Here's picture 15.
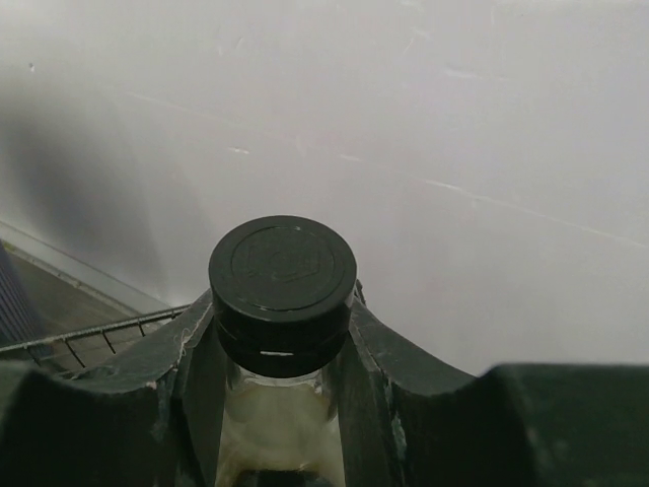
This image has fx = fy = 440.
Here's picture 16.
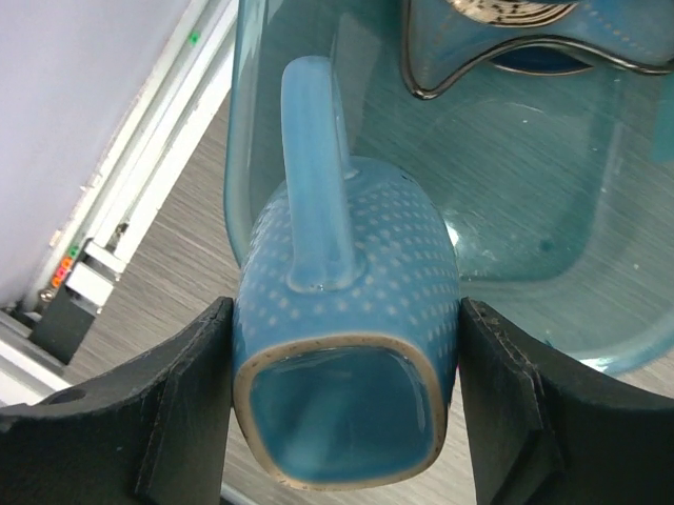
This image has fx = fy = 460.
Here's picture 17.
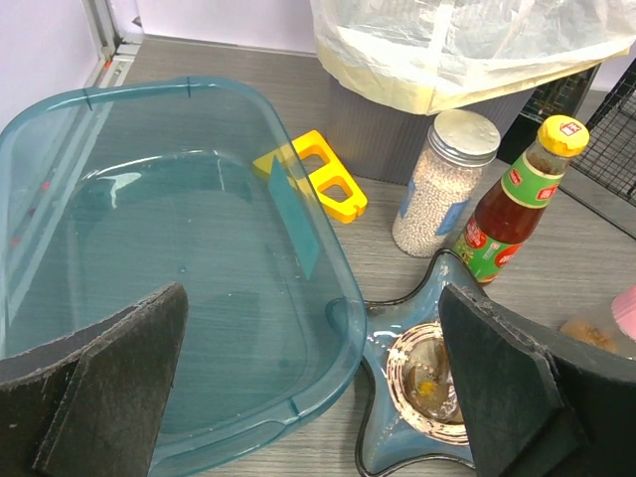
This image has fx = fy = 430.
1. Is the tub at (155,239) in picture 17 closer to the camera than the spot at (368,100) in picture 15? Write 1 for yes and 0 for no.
0
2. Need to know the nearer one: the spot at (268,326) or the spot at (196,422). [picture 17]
The spot at (196,422).
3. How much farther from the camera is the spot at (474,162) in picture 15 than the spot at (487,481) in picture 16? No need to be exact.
4 in.
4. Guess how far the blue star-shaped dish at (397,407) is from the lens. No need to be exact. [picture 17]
About 14 in.
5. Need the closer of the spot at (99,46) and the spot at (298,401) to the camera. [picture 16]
The spot at (298,401).
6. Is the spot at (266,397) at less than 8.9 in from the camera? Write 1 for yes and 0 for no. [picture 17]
0
